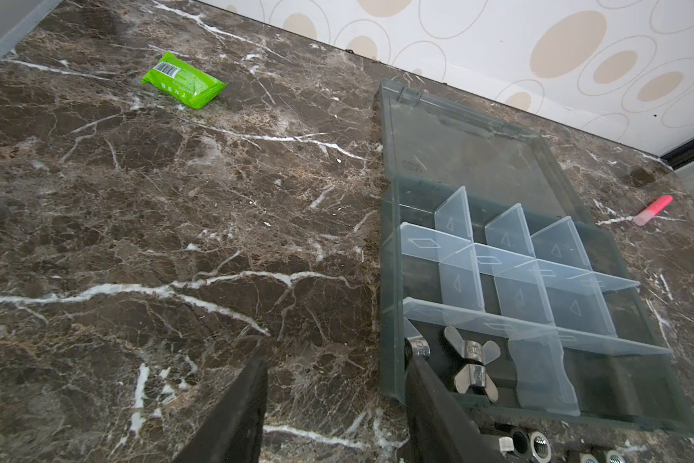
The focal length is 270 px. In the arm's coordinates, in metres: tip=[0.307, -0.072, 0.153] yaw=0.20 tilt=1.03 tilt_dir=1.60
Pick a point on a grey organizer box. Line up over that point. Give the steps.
Grey organizer box: at (386, 273)
Spot straight below the gripper: (282, 387)
Offset right in the picture ≈ 0.086 m
Offset up in the picture ≈ 0.087 m
Picture right, in the arm's axes = (cos(yaw), sin(yaw)) = (cos(0.20), sin(0.20)) = (0.980, 0.199)
Picture up, in the arm's axes = (-sin(yaw), cos(yaw)) = (-0.199, 0.980)
Move = offset right × picture right + offset up × picture up = 0.086 × (0.980, 0.199) + 0.087 × (-0.199, 0.980) = (0.067, 0.102) m
New position = tip + move = (0.307, -0.072) + (0.067, 0.102) = (0.374, 0.030) m
Length of the move = √(0.067² + 0.102²) = 0.122 m
Lined up to begin with (within 0.02 m)? 0.122 ≥ 0.02, so no
